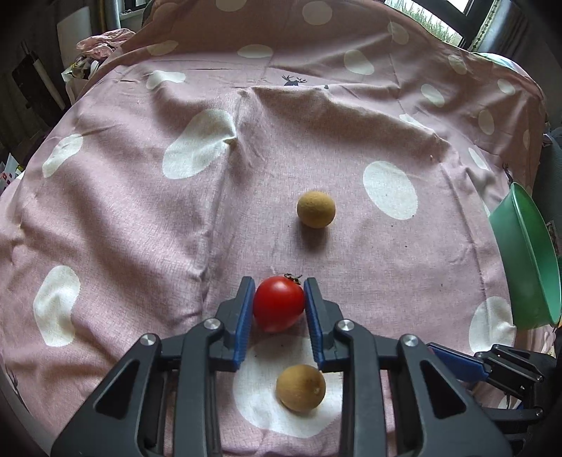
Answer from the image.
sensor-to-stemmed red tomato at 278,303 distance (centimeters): 10.5
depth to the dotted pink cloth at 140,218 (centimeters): 11.6
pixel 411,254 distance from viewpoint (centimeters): 16.0
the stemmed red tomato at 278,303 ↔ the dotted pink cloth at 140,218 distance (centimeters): 9.9
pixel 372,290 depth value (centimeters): 14.1
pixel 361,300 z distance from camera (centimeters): 13.6
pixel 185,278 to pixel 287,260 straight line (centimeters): 6.9
